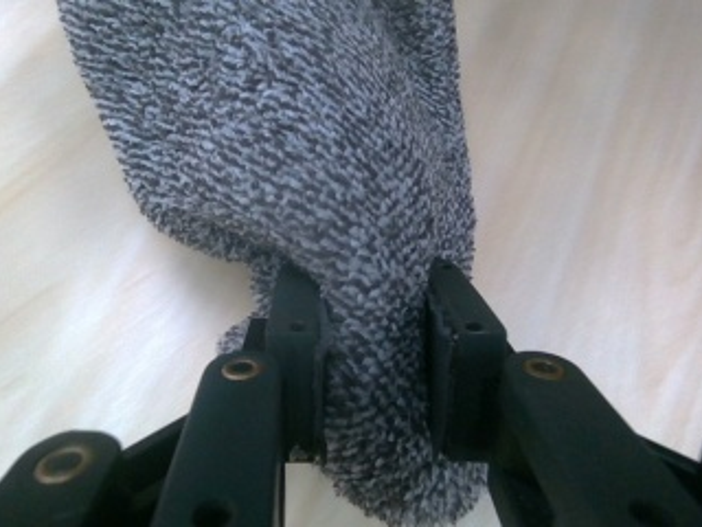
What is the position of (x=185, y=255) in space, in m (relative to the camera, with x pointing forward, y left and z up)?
(0.134, 0.048, 0.002)

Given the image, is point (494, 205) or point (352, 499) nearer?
point (352, 499)

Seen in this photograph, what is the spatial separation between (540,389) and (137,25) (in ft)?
0.32

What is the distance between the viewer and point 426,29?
11.0 centimetres

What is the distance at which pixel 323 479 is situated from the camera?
0.12 meters

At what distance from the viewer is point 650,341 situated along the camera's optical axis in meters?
0.16

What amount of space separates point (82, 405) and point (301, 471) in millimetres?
59

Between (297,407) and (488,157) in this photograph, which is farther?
(488,157)

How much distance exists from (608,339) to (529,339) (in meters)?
0.03

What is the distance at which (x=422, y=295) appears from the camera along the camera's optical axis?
8.9 cm

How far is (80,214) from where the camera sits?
131mm

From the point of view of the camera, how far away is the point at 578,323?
15.5 centimetres

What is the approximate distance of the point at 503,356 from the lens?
75 millimetres

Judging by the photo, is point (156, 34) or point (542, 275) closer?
point (156, 34)

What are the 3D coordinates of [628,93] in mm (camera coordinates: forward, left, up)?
(189, -106, 65)

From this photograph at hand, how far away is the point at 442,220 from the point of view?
0.10m

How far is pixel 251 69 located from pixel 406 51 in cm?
4.2

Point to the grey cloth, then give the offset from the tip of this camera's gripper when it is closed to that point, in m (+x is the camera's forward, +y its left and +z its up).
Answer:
(295,154), offset (-0.029, 0.013, 0.026)
